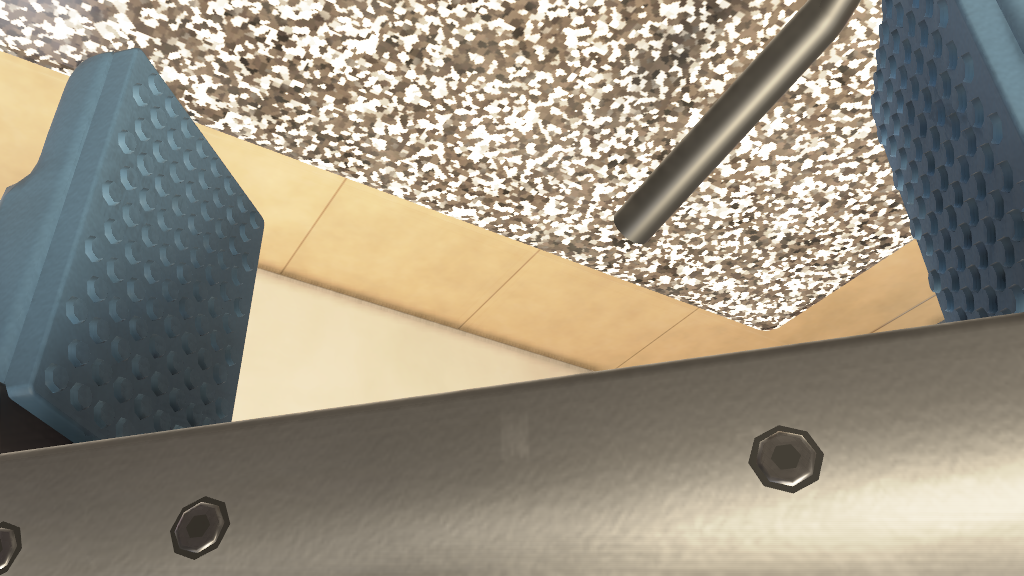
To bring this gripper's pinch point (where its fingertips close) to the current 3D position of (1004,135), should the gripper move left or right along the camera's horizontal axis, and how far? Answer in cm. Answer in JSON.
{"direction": "right", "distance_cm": 4.4}

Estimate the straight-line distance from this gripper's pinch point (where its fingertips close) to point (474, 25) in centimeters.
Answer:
37.4

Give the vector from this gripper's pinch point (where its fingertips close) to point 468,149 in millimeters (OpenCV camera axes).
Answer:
(-28, -55, 433)

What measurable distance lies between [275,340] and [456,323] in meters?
0.510

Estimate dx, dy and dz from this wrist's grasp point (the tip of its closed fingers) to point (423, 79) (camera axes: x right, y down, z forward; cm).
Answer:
(-5.1, -8.7, 38.7)

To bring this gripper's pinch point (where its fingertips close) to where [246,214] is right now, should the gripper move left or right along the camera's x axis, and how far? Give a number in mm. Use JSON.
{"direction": "left", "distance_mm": 43}

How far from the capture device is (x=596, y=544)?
0.062 meters

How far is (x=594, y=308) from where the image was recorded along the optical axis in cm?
242.2

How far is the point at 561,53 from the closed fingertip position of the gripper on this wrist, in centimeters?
38.7

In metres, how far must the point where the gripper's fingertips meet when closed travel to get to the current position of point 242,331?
0.056

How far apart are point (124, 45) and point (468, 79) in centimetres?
18.4

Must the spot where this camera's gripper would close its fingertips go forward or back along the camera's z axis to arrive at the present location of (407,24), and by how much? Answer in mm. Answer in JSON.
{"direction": "forward", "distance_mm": 356}

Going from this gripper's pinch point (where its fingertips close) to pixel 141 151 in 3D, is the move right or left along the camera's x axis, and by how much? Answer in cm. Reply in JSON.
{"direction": "left", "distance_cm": 4.9}

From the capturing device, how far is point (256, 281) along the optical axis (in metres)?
2.214

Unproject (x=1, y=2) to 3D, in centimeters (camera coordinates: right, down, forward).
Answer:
(-25.9, -14.5, 46.7)

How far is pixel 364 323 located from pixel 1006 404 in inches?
90.48

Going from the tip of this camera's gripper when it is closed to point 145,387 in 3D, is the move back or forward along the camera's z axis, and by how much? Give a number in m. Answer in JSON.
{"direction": "back", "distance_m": 0.017}

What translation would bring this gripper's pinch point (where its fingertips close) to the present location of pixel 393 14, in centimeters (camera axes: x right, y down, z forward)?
(-6.3, -11.3, 35.0)

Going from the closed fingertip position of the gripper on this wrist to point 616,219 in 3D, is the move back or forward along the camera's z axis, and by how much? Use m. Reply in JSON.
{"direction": "forward", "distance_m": 0.336}

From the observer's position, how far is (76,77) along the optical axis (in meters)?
0.119
